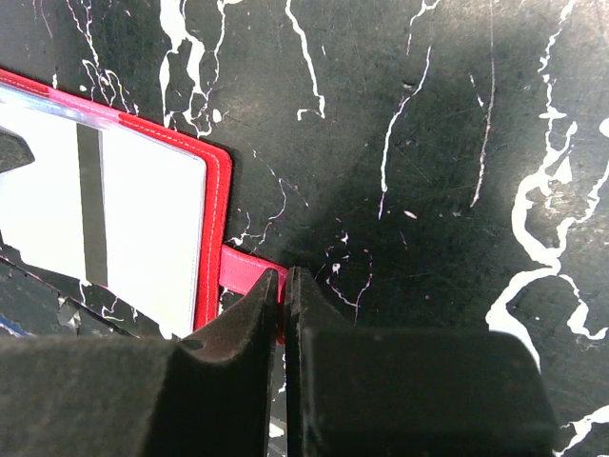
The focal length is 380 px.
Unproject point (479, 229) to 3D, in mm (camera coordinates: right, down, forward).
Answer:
(54, -1, 116)

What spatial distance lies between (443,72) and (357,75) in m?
0.025

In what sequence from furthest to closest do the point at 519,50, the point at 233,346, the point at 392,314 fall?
the point at 392,314, the point at 519,50, the point at 233,346

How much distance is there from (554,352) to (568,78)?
8.4cm

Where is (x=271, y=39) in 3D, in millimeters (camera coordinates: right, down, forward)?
(-11, -62, 120)

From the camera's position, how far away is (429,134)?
111 mm

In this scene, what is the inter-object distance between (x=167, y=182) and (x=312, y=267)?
67 mm

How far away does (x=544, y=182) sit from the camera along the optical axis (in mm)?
103

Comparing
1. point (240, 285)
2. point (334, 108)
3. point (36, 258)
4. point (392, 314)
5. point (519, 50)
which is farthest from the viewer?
point (36, 258)

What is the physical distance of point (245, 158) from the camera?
14.2 centimetres

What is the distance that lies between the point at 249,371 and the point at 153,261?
4.98 inches

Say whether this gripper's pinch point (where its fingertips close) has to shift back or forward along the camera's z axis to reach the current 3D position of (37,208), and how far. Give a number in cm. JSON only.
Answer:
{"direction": "forward", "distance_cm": 4.8}

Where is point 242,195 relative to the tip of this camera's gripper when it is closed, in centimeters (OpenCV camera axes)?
(-1.7, -3.1, 0.0)

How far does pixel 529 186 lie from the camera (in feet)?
0.345

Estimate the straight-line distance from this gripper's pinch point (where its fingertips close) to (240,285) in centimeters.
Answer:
2.6

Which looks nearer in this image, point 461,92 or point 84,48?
point 461,92

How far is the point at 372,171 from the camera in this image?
12.3 centimetres

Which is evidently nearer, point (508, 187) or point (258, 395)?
point (258, 395)

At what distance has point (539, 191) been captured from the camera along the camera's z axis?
105 mm

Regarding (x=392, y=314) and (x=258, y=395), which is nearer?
(x=258, y=395)

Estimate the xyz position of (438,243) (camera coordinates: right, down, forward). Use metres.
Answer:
(0.044, 0.004, 0.123)

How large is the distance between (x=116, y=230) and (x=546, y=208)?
0.173m

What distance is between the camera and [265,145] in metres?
0.136

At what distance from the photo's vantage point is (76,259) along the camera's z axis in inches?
7.93

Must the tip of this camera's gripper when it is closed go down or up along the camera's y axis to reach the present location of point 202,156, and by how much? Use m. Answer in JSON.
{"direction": "up", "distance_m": 0.046}

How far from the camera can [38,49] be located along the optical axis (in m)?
0.166

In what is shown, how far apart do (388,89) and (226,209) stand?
0.079m
